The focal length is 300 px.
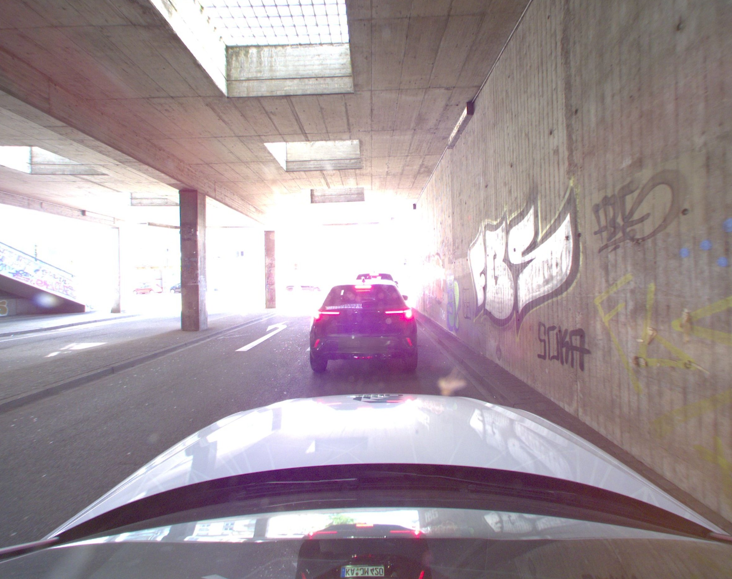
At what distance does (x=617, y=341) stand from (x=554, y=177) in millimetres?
1821

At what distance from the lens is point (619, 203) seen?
243 centimetres

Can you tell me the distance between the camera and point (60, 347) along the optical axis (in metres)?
7.61

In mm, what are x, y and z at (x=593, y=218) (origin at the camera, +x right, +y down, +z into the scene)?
(2108, -650, 2744)

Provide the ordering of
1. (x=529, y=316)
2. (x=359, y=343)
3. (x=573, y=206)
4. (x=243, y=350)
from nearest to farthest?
(x=573, y=206) < (x=529, y=316) < (x=359, y=343) < (x=243, y=350)

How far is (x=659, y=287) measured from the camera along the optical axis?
2.14 metres

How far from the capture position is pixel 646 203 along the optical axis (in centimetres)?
220

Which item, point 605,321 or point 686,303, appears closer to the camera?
point 686,303

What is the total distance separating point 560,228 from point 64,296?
20642 mm

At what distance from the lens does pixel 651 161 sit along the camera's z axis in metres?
2.15

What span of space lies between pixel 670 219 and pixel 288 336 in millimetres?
7735

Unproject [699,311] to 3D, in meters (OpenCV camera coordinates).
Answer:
(2.11, 0.14, 1.87)

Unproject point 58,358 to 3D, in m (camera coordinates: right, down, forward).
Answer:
(-5.92, 1.29, 6.10)

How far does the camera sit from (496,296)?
5.01m

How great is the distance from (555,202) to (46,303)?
22305 mm

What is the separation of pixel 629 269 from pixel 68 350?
1031cm

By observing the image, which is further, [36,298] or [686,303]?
[36,298]

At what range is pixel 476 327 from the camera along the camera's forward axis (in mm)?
6140

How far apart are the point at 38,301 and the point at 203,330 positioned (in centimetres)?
1318

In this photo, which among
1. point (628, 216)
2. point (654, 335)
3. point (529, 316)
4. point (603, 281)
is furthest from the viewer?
point (529, 316)

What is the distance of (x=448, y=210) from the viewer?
7885mm

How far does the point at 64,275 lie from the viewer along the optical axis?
49.9 feet

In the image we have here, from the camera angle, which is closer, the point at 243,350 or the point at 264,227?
the point at 243,350
